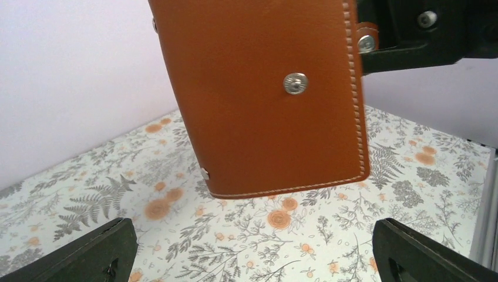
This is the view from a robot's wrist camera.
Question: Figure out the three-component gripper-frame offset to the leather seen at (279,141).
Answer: Right by 0.4 inches, up by 0.9 inches and forward by 1.2 inches

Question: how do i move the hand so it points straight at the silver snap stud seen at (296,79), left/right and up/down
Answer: Right by 0.6 inches and up by 2.0 inches

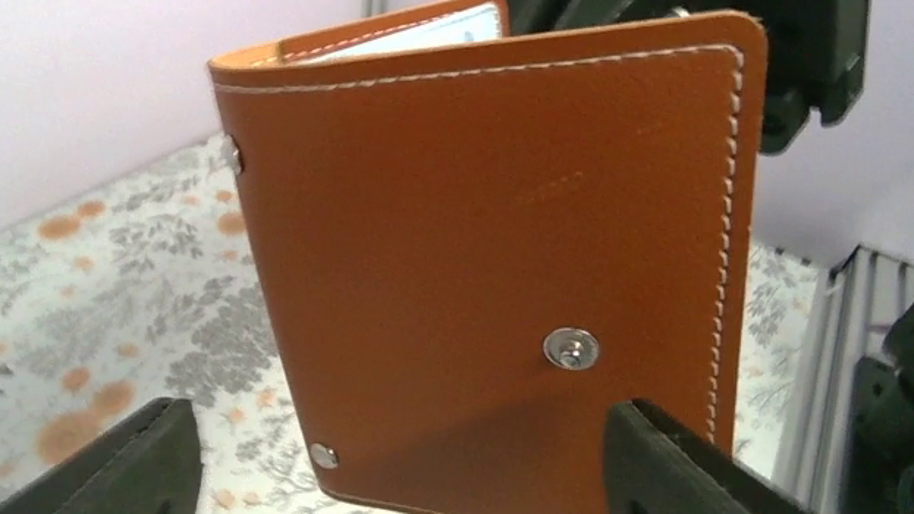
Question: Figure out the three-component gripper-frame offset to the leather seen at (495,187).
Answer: Right by 0.6 inches, up by 1.3 inches and forward by 0.8 inches

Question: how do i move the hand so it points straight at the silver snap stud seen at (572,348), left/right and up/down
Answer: Right by 1.2 inches and up by 0.1 inches

